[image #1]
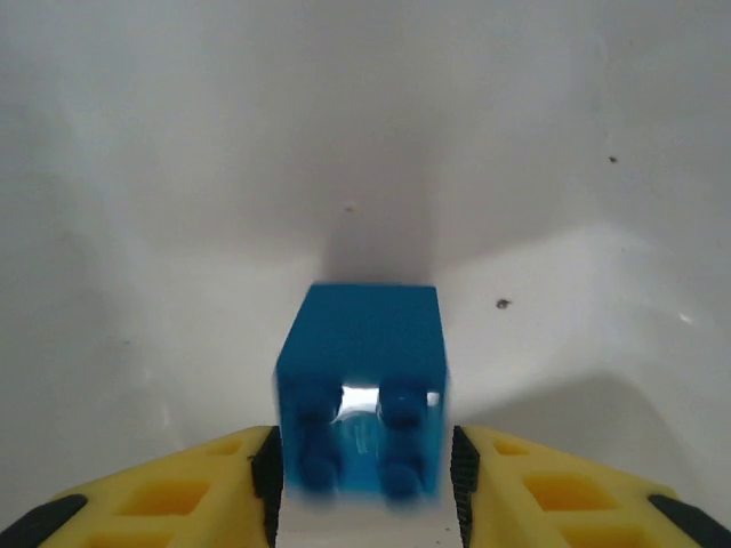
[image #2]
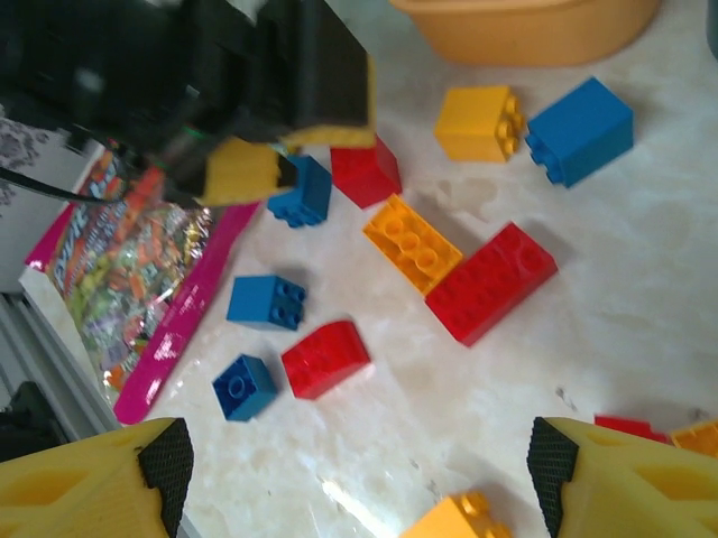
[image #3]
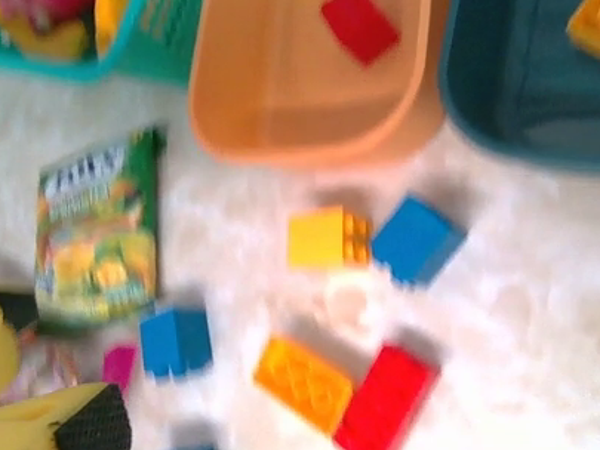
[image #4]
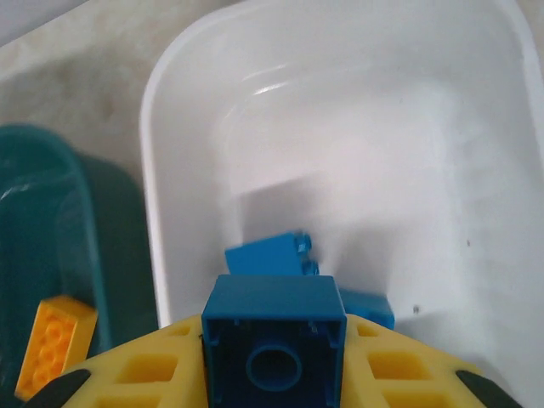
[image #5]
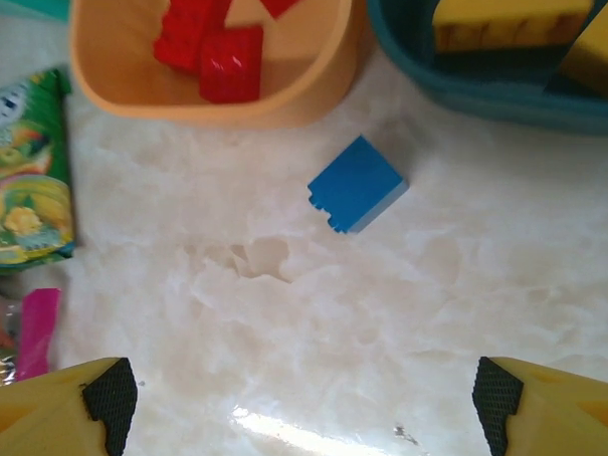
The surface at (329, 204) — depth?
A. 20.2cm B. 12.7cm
A. 20.2cm
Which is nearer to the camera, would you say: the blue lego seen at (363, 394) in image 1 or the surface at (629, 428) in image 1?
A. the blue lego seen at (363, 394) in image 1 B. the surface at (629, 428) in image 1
A. the blue lego seen at (363, 394) in image 1
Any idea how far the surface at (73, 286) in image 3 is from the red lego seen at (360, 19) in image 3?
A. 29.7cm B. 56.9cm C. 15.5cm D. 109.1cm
A. 29.7cm
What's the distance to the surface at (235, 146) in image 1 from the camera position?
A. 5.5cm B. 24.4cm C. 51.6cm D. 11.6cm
D. 11.6cm
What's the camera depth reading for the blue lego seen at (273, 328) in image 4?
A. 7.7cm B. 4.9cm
A. 7.7cm
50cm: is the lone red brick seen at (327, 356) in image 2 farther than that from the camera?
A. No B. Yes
A. No
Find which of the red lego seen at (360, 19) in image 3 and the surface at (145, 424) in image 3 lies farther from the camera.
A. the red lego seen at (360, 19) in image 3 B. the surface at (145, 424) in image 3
B. the surface at (145, 424) in image 3
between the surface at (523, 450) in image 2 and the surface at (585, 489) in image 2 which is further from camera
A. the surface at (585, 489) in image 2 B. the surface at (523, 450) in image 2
B. the surface at (523, 450) in image 2
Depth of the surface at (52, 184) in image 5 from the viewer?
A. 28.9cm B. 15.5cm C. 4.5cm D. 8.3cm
A. 28.9cm
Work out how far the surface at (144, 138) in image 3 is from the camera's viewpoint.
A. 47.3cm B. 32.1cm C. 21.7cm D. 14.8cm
A. 47.3cm
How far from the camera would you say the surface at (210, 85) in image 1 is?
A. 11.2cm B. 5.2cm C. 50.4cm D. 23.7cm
A. 11.2cm
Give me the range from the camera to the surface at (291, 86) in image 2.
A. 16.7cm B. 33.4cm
A. 16.7cm
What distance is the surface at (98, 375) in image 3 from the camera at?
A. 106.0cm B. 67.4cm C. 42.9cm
C. 42.9cm
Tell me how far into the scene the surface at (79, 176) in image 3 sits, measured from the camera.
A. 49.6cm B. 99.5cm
A. 49.6cm
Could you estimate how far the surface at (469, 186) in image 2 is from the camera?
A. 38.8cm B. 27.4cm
B. 27.4cm
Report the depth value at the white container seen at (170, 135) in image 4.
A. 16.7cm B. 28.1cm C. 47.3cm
A. 16.7cm
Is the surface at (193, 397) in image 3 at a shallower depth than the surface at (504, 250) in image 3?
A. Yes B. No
B. No
